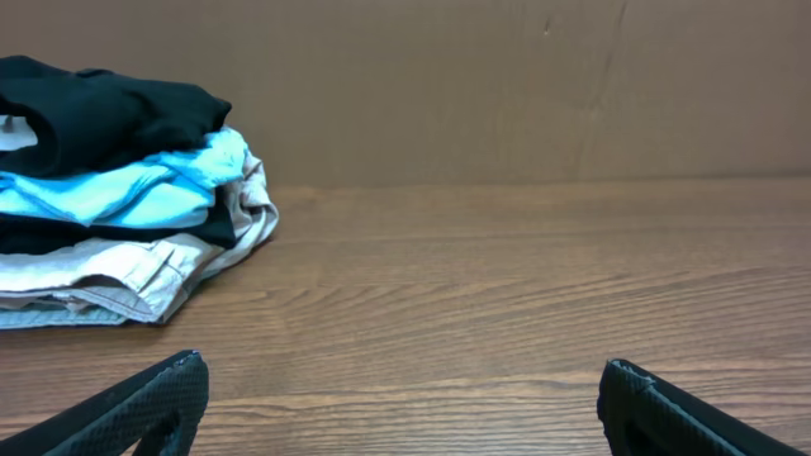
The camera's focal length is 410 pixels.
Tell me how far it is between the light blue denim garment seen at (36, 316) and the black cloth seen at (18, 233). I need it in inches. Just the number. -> 2.6
